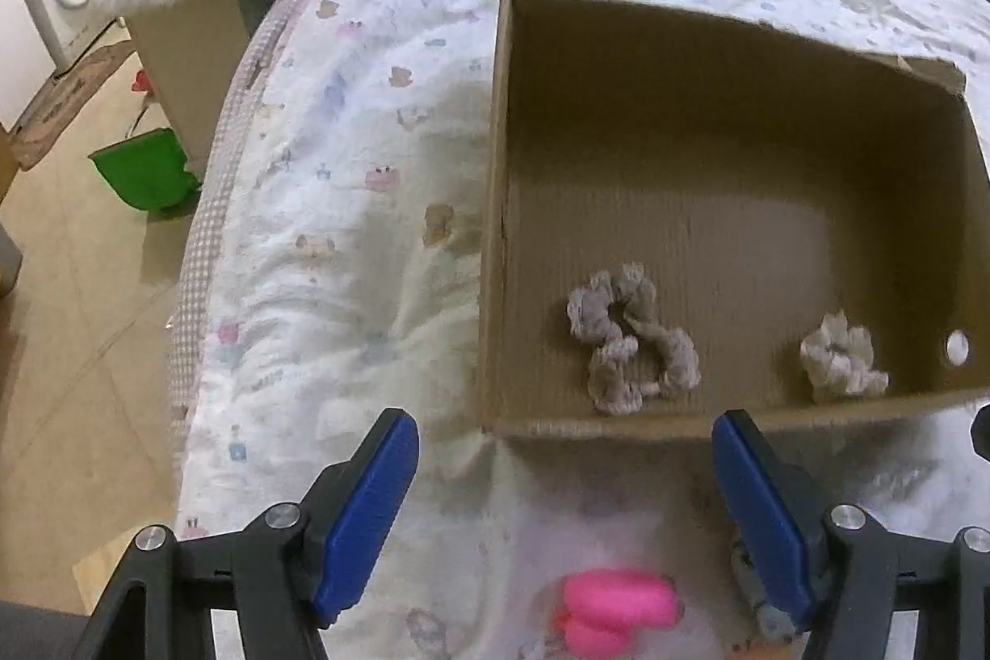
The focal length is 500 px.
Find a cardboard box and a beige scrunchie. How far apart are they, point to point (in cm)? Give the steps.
Cardboard box: at (783, 178), depth: about 30.3 cm
Beige scrunchie: at (618, 394), depth: about 24.9 cm
Difference in the image plane: about 17.3 cm
Depth difference = 30.3 - 24.9 = 5.4 cm
Total distance = sqrt(difference in the image plane^2 + depth difference^2) = sqrt(17.3^2 + 5.4^2) = 18.1 cm
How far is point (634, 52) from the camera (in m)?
0.230
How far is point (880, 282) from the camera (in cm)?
29.4
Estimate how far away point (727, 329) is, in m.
0.272
